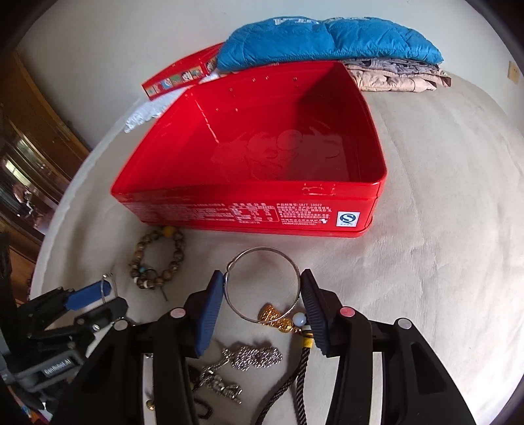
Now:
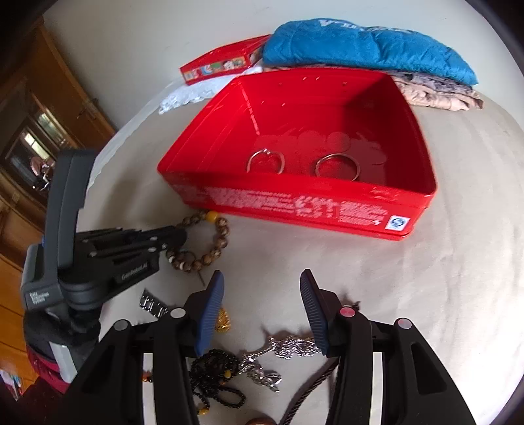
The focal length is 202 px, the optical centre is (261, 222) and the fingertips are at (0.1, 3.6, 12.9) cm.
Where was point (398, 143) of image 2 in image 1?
[354, 132]
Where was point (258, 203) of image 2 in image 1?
[200, 215]
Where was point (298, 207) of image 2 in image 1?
[237, 214]
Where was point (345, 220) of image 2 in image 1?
[289, 223]
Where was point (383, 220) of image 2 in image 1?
[330, 218]
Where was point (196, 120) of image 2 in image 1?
[148, 137]
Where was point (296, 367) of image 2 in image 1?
[255, 378]
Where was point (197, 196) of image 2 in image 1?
[150, 213]
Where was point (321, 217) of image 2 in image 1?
[263, 222]
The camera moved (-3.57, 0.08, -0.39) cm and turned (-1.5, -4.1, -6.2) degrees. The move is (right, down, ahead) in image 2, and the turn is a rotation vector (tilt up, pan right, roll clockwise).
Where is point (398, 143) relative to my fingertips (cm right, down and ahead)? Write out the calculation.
Same point in image 1: (354, 132)
Lens distortion: too large to triangulate
Depth by eye ≈ 18.7 cm
Right of the camera ≈ 16.5 cm
Down from the camera ≈ -9.6 cm
Offset = (right, down, depth) - fingertips = (16.5, -9.6, 18.7) - (0.1, 3.6, 12.9) = (16.4, -13.2, 5.8) cm
Would the fingertips close on that exact spot? no
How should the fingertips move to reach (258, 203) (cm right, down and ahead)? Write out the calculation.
Same point in image 1: (200, 215)
Lens distortion: small
With the camera's turn undone = (200, 215) rotated by (1.5, 4.1, 6.2) degrees = (217, 204)
Shift in x = 217 - 258 = -41 px
Pixels from centre = 217 - 261 = -44 px
Depth = (focal length * move right - pixels from centre * move ahead) / shift = (202 * (-3.57) - (-44) * (-0.39)) / (-41) = (-721.14 - 17.16) / (-41) = -738.3 / (-41) = 18.0 cm
Right of the camera = (x - centre x) * depth / focal length = (258 - 261) * 18.0 / 202 = -0.3 cm
Down from the camera = (y - centre y) * depth / focal length = (203 - 222) * 18.0 / 202 = -1.7 cm
Offset = (right, down, depth) - fingertips = (-0.3, -1.7, 18.0) - (0.1, 3.6, 12.9) = (-0.4, -5.3, 5.1) cm
Would the fingertips close on that exact spot? no
